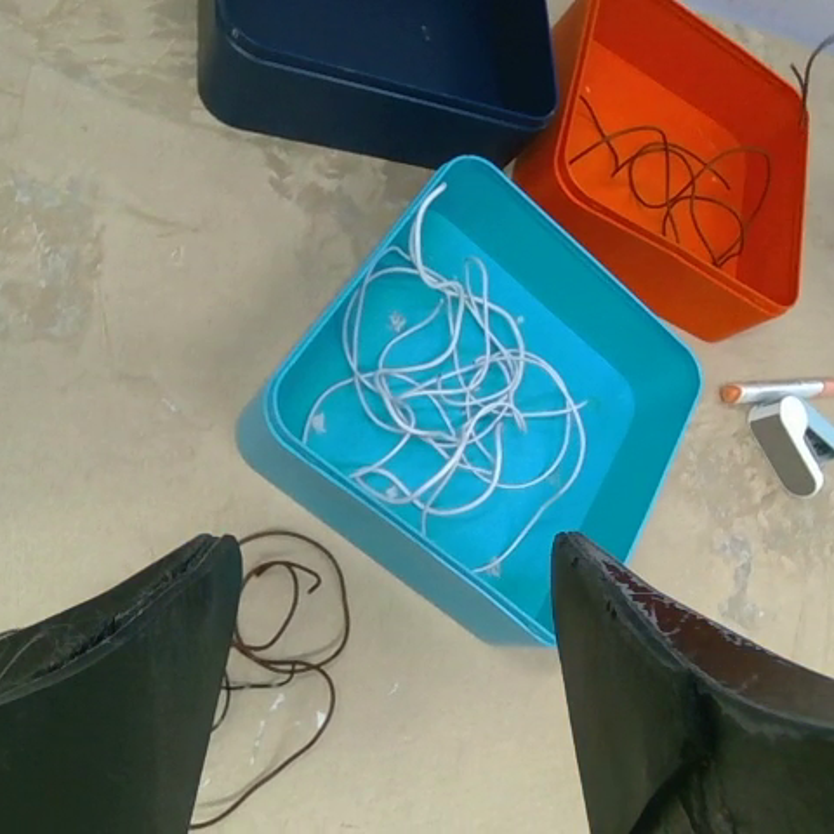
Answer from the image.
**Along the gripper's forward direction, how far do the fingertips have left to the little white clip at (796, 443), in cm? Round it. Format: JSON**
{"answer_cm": 23}

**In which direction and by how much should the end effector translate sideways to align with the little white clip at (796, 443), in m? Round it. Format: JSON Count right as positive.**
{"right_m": 0.24}

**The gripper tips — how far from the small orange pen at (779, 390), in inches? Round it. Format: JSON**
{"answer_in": 17}

